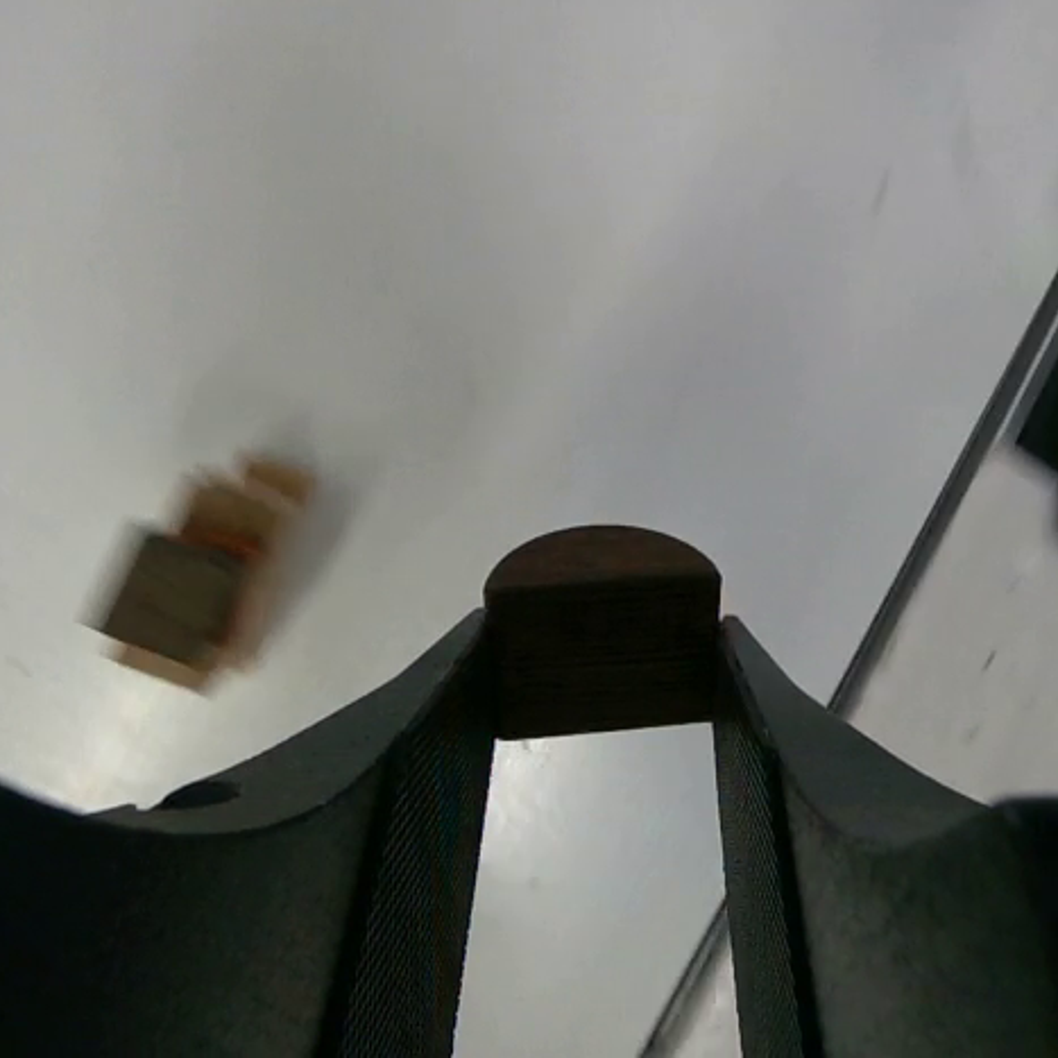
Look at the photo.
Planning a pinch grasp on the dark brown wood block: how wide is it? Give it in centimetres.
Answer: 3.5 centimetres
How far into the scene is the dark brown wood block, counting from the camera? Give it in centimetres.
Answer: 13.1 centimetres
